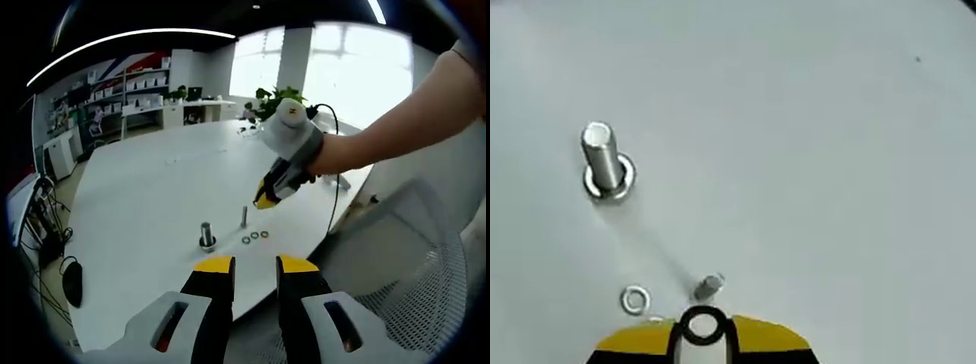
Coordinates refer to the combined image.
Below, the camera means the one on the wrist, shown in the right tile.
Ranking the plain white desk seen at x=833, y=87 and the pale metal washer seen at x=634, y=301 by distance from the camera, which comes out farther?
the plain white desk

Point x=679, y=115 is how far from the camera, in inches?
around 10.3 inches

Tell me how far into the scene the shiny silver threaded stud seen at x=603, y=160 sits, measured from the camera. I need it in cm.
around 17.4 centimeters

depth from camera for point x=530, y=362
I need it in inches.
around 6.1 inches

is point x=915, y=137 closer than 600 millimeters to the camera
yes

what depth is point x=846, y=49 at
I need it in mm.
around 358 millimeters

